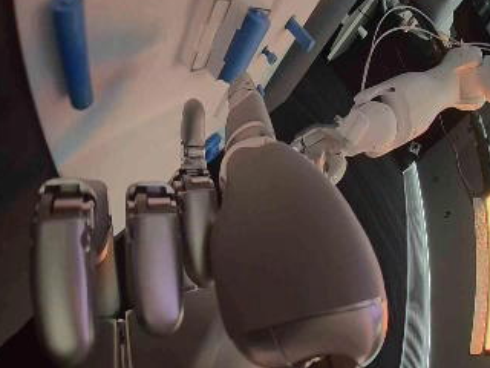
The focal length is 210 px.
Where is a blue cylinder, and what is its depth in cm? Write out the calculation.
Pixel: (254, 26)
Edges: (225, 80), (262, 13)
Size in the image = √((262 − 225)² + (80 − 13)²) = 77 px
True size ≈ 5.9 cm
Distance from the camera = focal length × true size / size in the image = 210 × 5.9 / 77 = 16.1 cm
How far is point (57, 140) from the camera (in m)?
0.107
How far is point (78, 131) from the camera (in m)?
0.119
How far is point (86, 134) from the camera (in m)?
0.127
